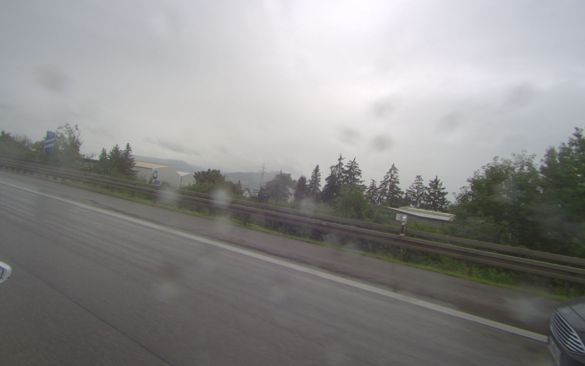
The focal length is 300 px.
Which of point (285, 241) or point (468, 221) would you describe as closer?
point (285, 241)

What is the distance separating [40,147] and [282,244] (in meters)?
26.0

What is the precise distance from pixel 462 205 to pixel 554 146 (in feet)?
16.2

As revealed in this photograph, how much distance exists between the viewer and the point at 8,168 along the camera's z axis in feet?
75.9

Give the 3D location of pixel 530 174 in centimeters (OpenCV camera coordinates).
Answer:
(1003, -69, 1272)

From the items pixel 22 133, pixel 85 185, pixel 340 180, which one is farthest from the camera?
pixel 340 180

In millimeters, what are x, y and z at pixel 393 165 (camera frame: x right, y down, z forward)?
(24168, -5907, 72815)

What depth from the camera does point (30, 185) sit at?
78.6 ft

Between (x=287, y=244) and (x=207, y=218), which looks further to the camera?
(x=207, y=218)

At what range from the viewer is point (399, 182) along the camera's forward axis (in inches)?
2803

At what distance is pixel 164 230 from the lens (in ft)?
27.2

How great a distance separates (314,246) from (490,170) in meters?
10.1

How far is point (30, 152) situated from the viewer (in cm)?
2388

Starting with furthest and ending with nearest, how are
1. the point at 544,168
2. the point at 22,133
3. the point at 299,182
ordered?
the point at 299,182, the point at 22,133, the point at 544,168

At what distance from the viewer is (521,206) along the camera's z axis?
12.4 m

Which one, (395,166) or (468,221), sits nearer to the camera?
(468,221)

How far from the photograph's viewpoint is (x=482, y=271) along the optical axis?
13.4 m

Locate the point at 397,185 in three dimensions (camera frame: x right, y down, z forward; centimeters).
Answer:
(2528, -137, 7350)

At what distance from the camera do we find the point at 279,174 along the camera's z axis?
211ft

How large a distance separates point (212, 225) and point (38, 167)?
2281 cm

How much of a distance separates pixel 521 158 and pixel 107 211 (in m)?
17.3

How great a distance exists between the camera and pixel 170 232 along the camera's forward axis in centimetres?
822

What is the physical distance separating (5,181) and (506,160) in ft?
109
